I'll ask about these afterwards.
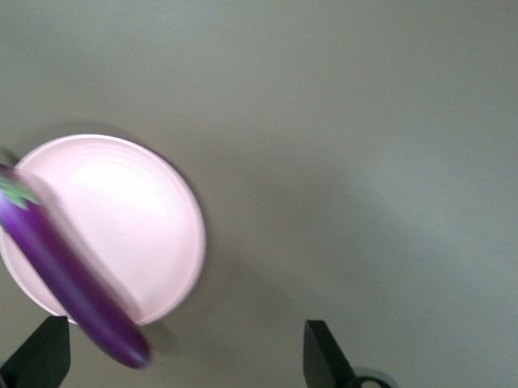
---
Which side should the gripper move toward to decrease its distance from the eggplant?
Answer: left
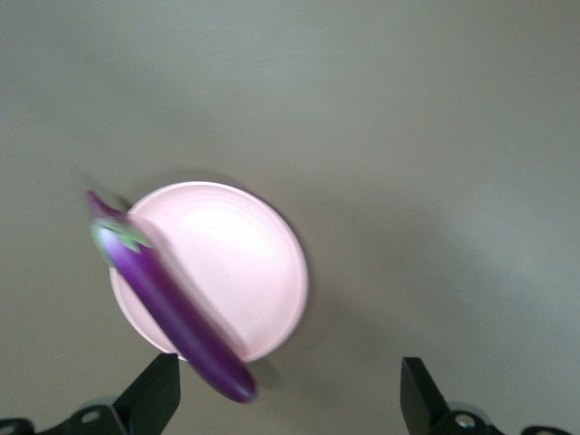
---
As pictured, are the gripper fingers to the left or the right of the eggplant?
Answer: right
